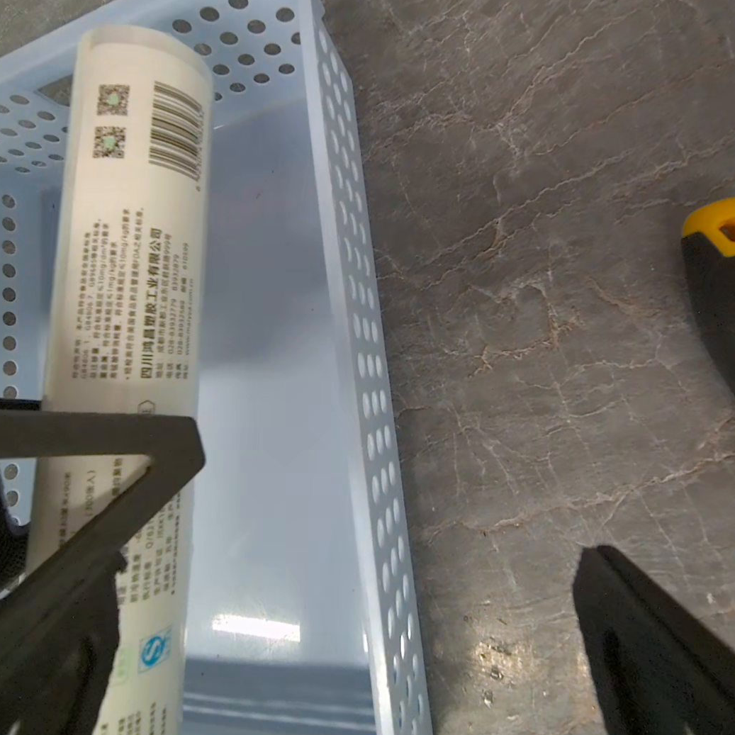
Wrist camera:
to line up with the roll seen at 132,238, should the gripper go left or right? left
Will the fingertips go beyond the roll seen at 132,238 if the gripper is pushed forward 4 cm? Write 1 for yes and 0 for no. 0
